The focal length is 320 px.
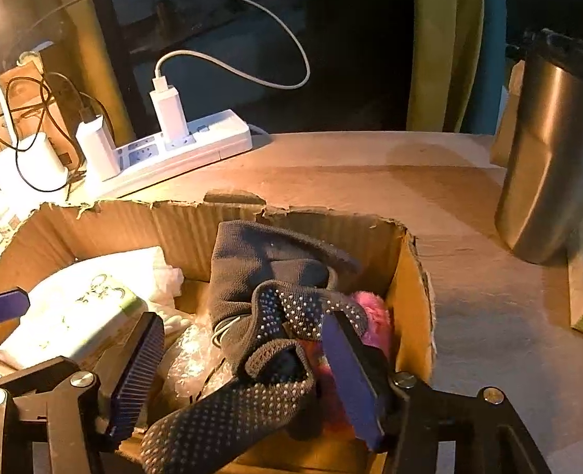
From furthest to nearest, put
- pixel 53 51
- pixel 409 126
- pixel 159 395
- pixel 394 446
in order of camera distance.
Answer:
pixel 409 126, pixel 53 51, pixel 159 395, pixel 394 446

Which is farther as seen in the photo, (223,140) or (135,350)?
(223,140)

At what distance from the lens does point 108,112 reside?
410 millimetres

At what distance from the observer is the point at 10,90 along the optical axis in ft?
0.78

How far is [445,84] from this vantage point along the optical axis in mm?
656

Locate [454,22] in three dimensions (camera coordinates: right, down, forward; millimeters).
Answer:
(394, -474, 539)

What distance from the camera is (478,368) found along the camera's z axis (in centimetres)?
16.3

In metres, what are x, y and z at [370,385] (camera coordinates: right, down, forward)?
(0.022, 0.038, 0.075)

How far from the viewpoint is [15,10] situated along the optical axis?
24.5cm

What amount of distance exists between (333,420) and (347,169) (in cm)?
24.0

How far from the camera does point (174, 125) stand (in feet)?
1.03

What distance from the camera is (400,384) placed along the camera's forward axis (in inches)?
2.99

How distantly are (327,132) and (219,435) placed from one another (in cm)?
34.0

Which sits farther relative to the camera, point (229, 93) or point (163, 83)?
point (229, 93)

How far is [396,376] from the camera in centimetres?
8.0

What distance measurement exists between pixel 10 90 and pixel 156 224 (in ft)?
0.98

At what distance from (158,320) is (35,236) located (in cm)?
16.9

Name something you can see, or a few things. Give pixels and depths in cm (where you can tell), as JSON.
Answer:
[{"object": "steel tumbler", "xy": [559, 153]}, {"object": "white tissue pack", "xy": [76, 319], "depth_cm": 12.9}, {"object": "torn cardboard box", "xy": [409, 298], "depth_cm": 14.2}]
